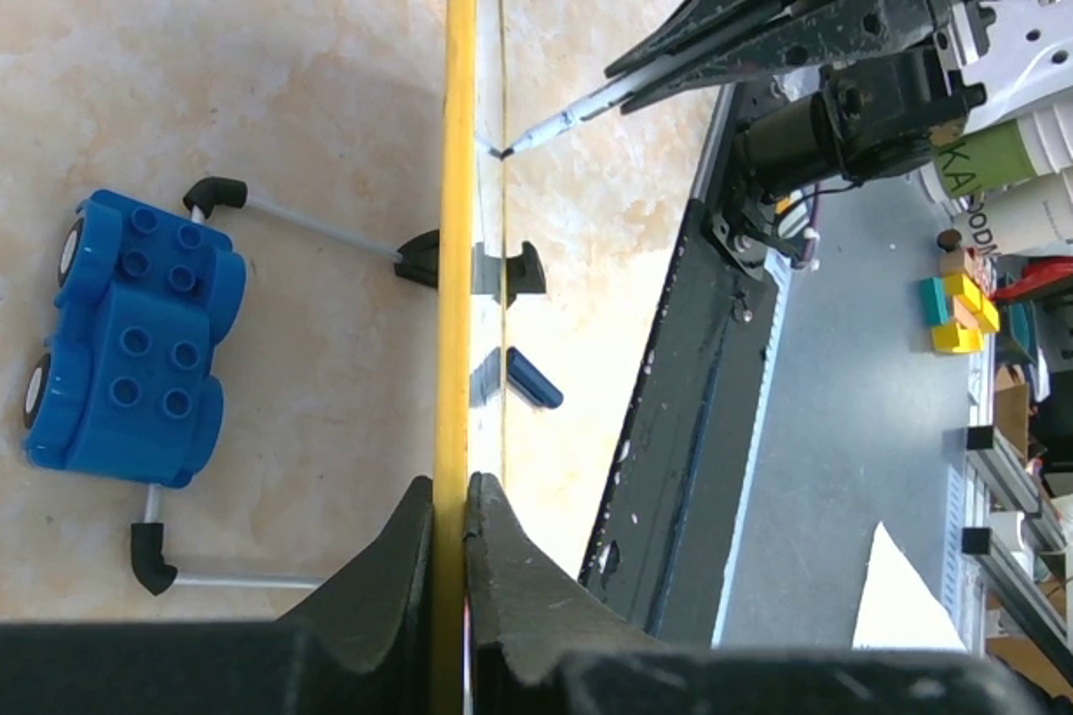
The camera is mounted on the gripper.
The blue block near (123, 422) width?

4.9 centimeters

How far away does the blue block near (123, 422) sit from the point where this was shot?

23.0 centimeters

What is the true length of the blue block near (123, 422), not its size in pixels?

9.3 centimeters

